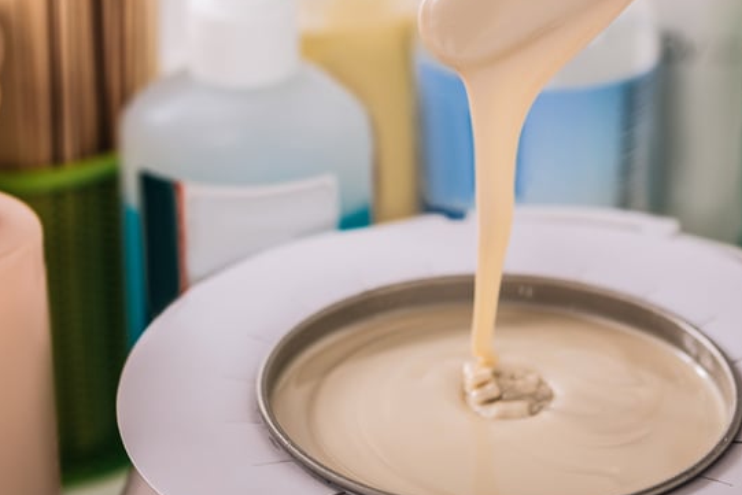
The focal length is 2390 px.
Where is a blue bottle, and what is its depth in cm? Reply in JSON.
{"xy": [237, 126], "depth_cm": 61.3}
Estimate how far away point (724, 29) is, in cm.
68.0
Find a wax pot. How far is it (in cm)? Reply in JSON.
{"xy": [491, 435], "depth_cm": 51.7}
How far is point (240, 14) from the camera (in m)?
0.611
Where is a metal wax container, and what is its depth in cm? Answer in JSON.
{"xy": [509, 296], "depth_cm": 56.7}
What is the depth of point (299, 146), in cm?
61.6
